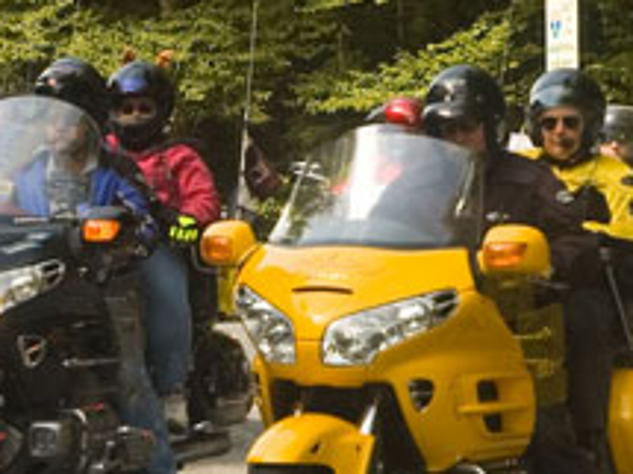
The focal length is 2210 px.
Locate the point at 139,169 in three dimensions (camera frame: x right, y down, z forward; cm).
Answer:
(-75, -29, 936)

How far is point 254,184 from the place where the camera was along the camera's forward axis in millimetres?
10440

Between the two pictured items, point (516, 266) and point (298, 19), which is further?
point (298, 19)

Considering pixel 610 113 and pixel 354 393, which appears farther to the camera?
pixel 610 113

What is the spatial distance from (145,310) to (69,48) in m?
20.7

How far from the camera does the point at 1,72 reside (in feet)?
99.1

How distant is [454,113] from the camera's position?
753 cm

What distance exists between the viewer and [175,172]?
957 centimetres

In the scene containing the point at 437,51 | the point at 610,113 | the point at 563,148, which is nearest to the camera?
the point at 563,148

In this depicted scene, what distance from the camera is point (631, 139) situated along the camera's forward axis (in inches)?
438

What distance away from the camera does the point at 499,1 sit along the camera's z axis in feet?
90.9

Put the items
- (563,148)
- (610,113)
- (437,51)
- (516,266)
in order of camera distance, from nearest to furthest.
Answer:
(516,266), (563,148), (610,113), (437,51)

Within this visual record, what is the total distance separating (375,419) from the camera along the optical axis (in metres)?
6.85

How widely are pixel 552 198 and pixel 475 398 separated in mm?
800

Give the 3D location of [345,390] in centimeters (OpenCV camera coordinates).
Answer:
(9, 48, 692)

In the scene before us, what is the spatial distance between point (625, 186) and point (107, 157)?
2.17 metres

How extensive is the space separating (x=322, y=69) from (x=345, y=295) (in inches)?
890

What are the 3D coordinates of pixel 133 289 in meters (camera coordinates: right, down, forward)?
(-0.75, 0.22, 9.03)

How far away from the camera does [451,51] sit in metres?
25.7

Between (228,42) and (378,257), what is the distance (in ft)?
75.6

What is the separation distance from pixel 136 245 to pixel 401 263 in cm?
215

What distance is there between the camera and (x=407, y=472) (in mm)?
7008

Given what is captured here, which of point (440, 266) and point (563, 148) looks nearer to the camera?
point (440, 266)
